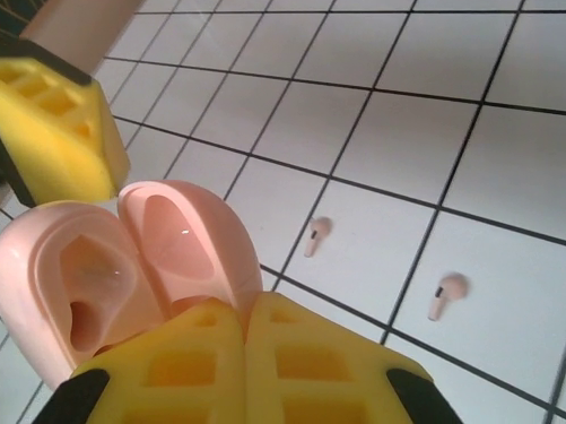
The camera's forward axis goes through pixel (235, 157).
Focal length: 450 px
Give three numbers, x, y, z, in centimeters: the position of the pale pink earbud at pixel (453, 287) relative to the camera, with axes x forward, y right, z down.
(31.1, 15.3, 9.1)

